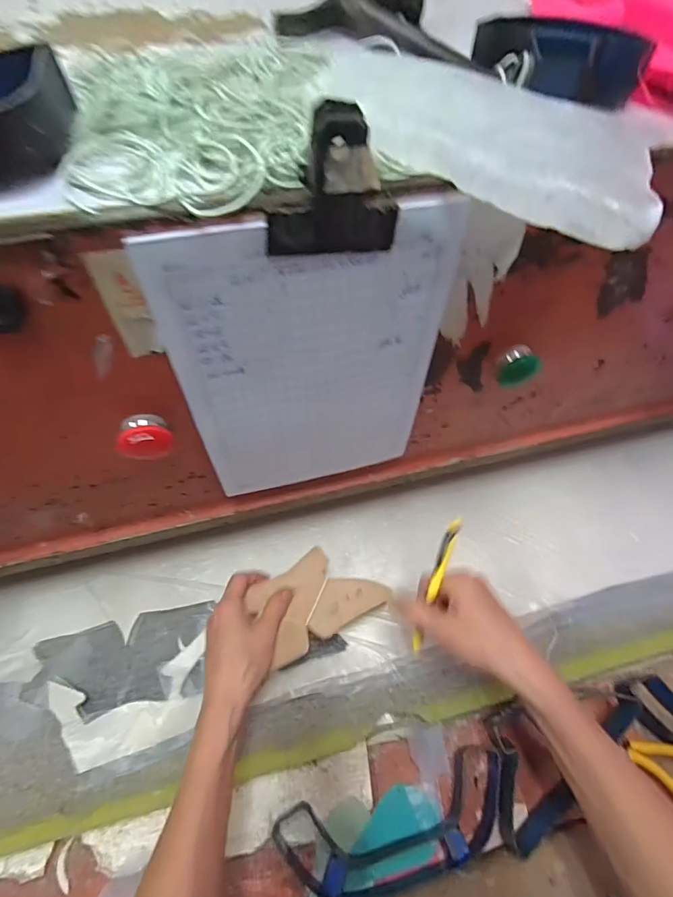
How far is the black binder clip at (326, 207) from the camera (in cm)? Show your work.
Edges: (330, 99), (330, 254)
Real size: about 8.2 cm
Size in the image = 254 - 99 = 155 px
Focal length: about 420 px
Distance from the camera = focal length * real size / size in the image = 420 * 8.2 / 155 = 22.2 cm
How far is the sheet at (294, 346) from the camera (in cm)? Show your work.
Edges: (125, 252), (461, 252)
Real size: about 26.8 cm
Size in the image = 461 - 125 = 336 px
Distance from the camera = focal length * real size / size in the image = 420 * 26.8 / 336 = 33.5 cm
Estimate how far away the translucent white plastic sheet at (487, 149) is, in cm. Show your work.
Edges: (312, 86), (659, 198)
Real size: about 20.8 cm
Size in the image = sqrt((659 - 312)^2 + (198 - 86)^2) = 365 px
Distance from the camera = focal length * real size / size in the image = 420 * 20.8 / 365 = 23.9 cm
